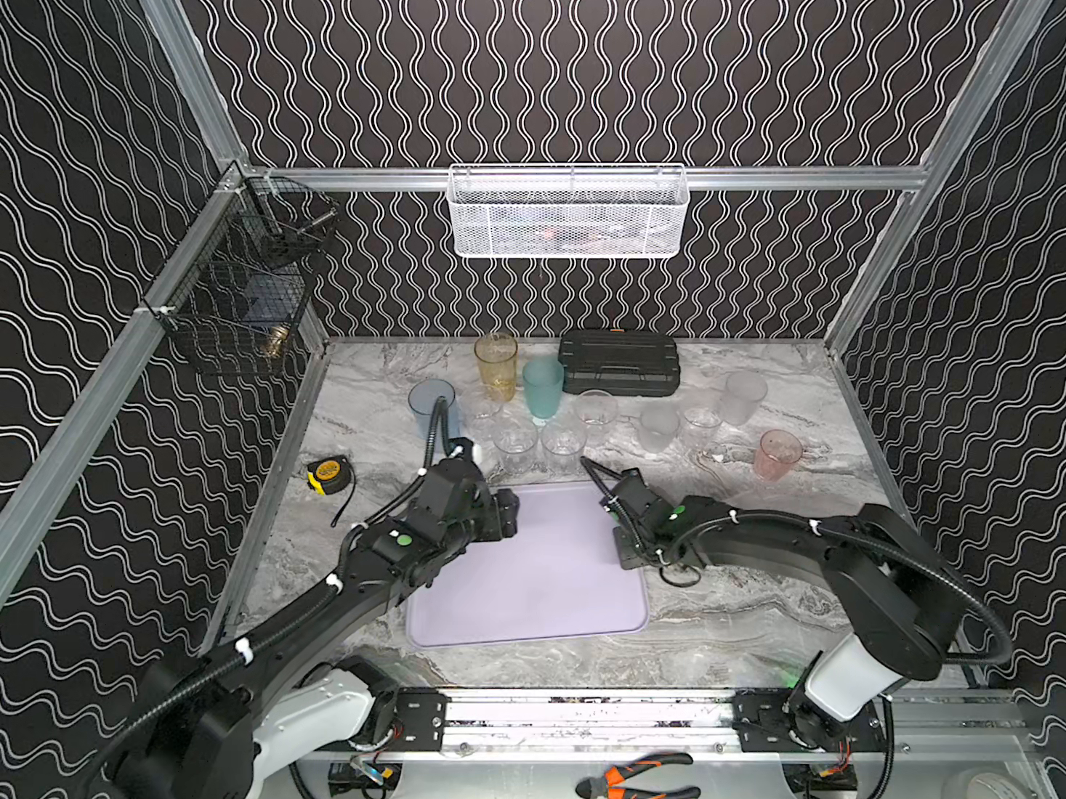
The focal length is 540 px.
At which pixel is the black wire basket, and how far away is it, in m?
(235, 293), 0.952 m
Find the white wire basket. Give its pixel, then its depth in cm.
(550, 211), 61.5 cm
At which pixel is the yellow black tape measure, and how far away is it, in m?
(327, 474), 0.978 m
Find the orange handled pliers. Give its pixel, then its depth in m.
(610, 785), 0.701 m
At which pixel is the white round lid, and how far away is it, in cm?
(979, 788), 71.4 cm
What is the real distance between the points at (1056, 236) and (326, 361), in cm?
126.3
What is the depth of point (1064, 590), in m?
0.687
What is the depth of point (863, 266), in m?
1.105
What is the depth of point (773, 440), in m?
0.999
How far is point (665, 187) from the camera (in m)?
0.937
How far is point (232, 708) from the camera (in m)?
0.408
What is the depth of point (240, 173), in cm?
91.5
